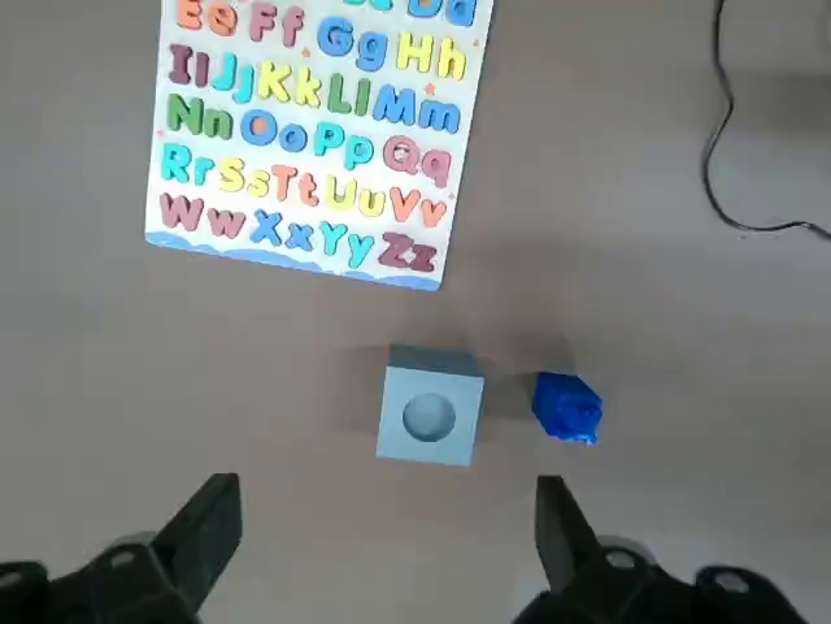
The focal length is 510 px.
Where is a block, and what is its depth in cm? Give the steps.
Pixel: (434, 389)
Edge pixels: (425, 462), (438, 351)
Apparent size = √((438 − 425)² + (462 − 351)²) = 112 px
Actual size ≈ 10.9 cm
Distance from the camera = focal length × actual size ÷ apparent size = 510 × 10.9 ÷ 112 = 49.6 cm
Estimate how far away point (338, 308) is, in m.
0.524
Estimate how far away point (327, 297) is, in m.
0.521
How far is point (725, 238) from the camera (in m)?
0.517
